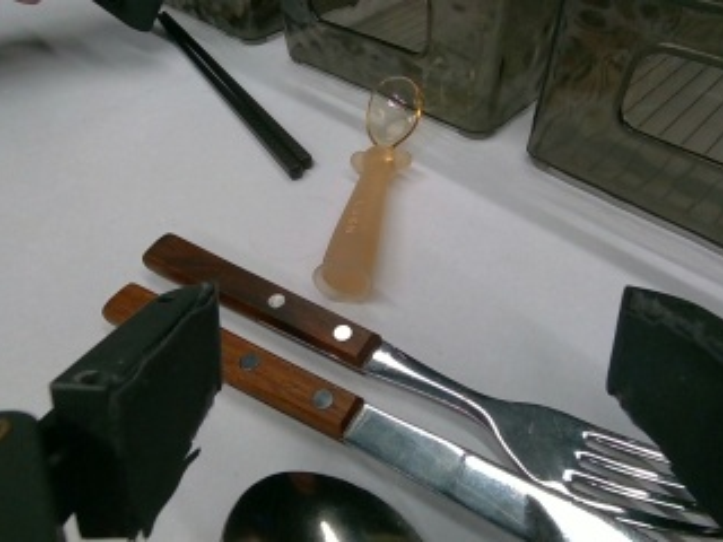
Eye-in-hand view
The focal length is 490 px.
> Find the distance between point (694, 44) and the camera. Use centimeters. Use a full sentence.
Along the camera's viewing axis, point (694, 44) is 14.7 cm out.
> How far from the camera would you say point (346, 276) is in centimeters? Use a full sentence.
The z-distance from the camera to point (346, 276) is 17.2 cm.
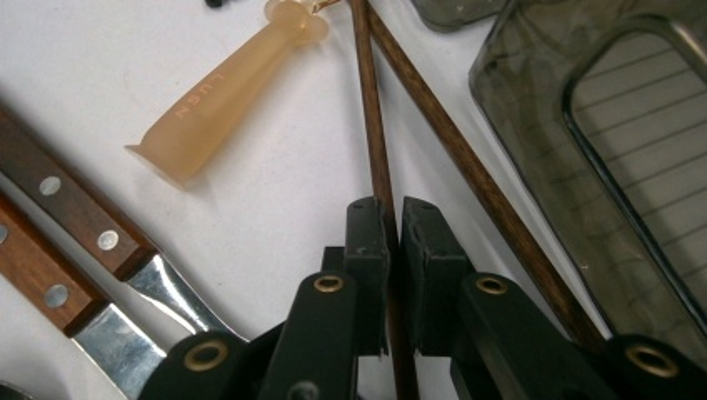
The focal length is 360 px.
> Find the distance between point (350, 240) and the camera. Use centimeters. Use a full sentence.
Along the camera's viewing axis, point (350, 240) is 7.7 cm out.
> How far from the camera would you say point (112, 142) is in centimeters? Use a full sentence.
The z-distance from the camera to point (112, 142) is 12.4 cm.
